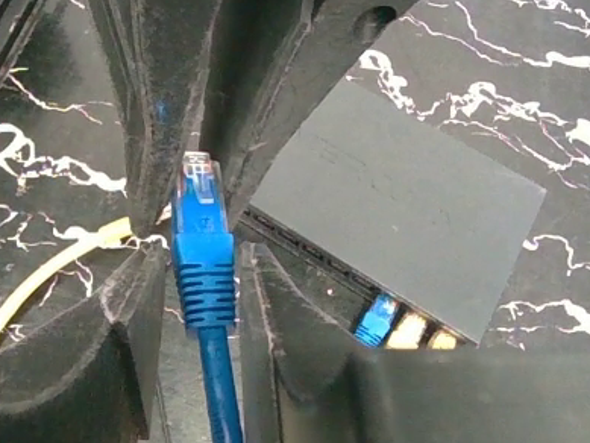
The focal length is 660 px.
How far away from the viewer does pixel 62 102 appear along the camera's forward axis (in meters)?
0.36

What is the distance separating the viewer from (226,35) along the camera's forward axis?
0.499ft

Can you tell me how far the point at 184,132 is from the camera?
13.8 cm

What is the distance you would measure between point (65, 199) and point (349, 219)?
148mm

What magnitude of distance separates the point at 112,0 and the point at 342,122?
0.734 ft

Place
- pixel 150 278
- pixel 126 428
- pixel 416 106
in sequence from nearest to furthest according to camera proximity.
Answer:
1. pixel 126 428
2. pixel 150 278
3. pixel 416 106

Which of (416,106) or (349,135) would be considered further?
(416,106)

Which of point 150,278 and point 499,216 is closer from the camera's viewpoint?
point 150,278

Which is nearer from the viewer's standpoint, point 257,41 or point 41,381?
point 41,381

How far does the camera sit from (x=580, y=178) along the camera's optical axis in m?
0.40

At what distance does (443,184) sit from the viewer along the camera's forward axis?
0.35 metres

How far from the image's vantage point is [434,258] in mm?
333

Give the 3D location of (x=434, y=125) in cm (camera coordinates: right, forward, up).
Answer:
(8.2, 39.9, 5.8)

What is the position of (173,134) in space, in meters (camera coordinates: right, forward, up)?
(-0.026, 0.138, 0.019)

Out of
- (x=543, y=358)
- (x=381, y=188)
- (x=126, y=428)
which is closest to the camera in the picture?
(x=543, y=358)

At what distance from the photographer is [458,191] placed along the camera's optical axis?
0.35 meters

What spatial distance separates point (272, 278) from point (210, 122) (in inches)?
2.20

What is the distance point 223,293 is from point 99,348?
0.06 m

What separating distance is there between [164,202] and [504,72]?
0.33 metres

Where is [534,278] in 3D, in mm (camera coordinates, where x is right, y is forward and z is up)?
(127, 367, -30)

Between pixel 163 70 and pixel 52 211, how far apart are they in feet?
0.77

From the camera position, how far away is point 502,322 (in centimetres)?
35.3

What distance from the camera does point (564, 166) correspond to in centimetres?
40.2
